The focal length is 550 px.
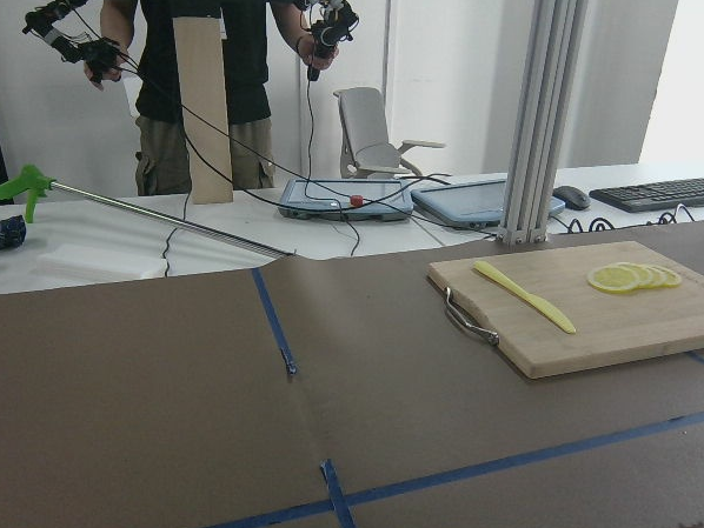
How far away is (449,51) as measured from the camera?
2.670 m

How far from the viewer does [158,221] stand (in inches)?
45.32

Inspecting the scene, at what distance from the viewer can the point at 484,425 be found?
456mm

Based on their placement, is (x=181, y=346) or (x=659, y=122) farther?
(x=659, y=122)

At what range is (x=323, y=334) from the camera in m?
0.577

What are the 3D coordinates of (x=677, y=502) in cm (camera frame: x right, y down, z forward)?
(23.2, 17.0, 38.7)

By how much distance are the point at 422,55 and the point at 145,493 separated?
2584mm

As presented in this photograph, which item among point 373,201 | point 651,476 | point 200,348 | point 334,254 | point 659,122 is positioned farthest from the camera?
point 659,122

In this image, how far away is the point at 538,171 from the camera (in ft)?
2.491

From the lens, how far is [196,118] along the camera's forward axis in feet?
3.903

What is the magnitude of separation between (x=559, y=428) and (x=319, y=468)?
0.668 ft

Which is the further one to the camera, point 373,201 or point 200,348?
point 373,201

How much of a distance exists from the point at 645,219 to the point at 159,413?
1168 millimetres

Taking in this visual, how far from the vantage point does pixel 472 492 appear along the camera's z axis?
0.390m

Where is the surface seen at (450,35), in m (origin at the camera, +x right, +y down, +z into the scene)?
(0.470, -1.094, 2.645)

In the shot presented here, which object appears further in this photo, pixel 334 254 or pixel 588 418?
pixel 334 254

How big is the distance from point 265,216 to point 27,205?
18.81 inches

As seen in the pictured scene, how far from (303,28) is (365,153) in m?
0.798

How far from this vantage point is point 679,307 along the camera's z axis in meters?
0.615

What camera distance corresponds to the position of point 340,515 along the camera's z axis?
14.55 inches

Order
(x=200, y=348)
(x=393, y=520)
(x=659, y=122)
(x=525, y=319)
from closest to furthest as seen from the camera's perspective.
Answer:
(x=393, y=520) → (x=200, y=348) → (x=525, y=319) → (x=659, y=122)

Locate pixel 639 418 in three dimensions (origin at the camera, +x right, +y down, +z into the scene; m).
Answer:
(0.247, 0.132, 0.468)

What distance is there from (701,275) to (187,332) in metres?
0.629
